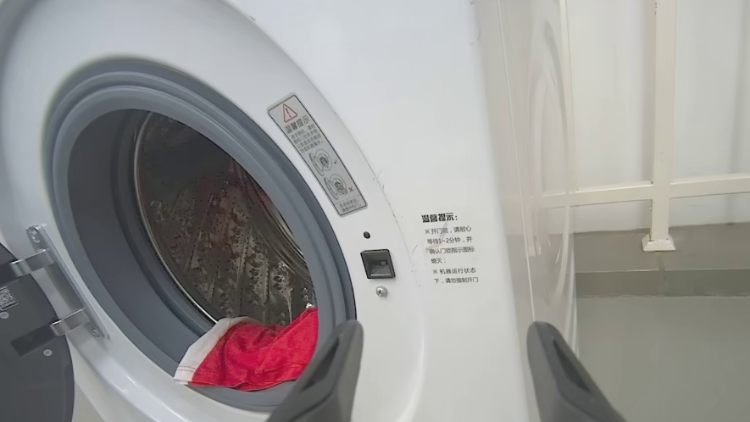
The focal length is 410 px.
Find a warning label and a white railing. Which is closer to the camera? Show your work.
Warning label: at (286, 113), depth ≈ 26.6 cm
White railing: at (675, 187), depth ≈ 93.9 cm
Depths: 26.6 < 93.9
Closer to the camera: warning label
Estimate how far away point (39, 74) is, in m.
0.32
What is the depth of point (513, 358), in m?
0.27
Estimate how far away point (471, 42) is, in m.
0.20
